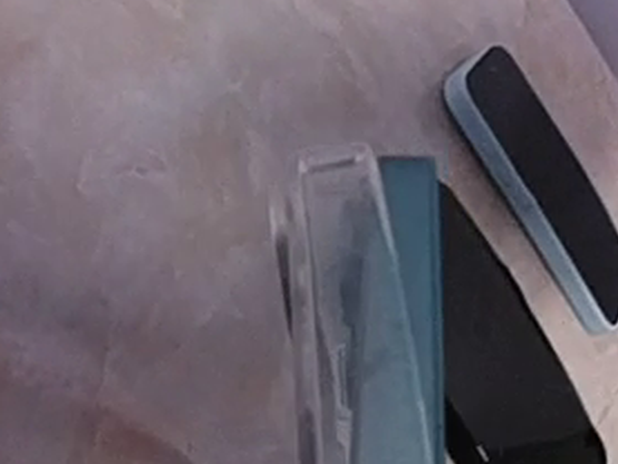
The z-distance from the camera to the spot at (248, 168) is 10.0 inches.
Of the two, the spot at (543, 329) and the spot at (119, 259), the farther is the spot at (543, 329).
As the crow flies, the spot at (246, 324) to the spot at (543, 329) is 6.7 inches.
